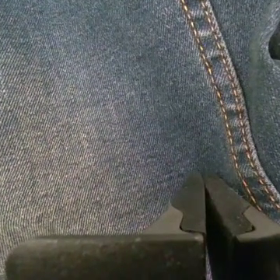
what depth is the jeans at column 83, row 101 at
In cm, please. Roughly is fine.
12 centimetres
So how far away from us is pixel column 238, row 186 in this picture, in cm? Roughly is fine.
10 centimetres
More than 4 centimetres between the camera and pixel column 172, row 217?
yes
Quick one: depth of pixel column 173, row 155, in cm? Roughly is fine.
11 centimetres
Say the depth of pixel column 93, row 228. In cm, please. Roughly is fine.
11 centimetres
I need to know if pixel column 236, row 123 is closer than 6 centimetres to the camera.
no
